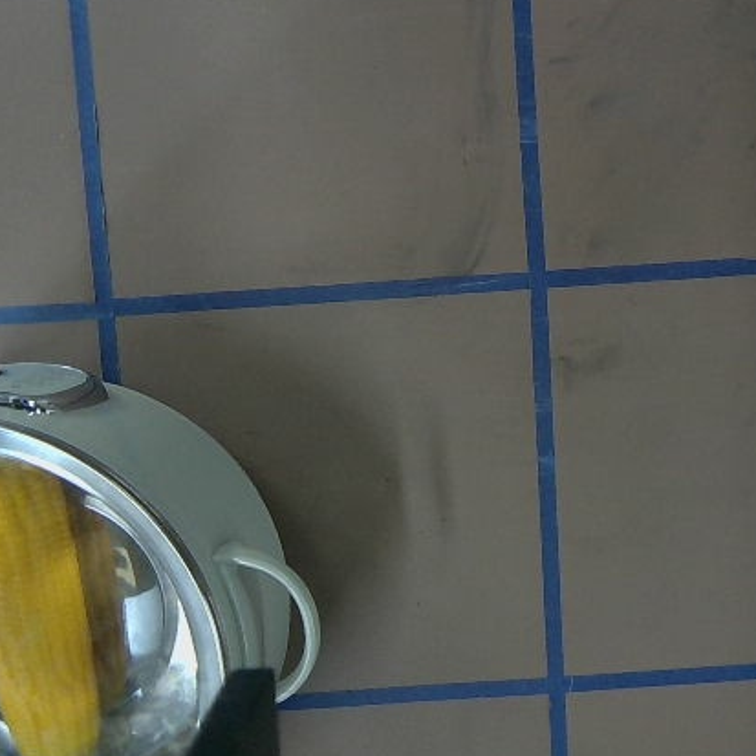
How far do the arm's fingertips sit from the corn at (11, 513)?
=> Roughly 32.3 cm.
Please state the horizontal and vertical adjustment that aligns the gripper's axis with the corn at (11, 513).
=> Left by 22.3 cm / down by 3.0 cm.
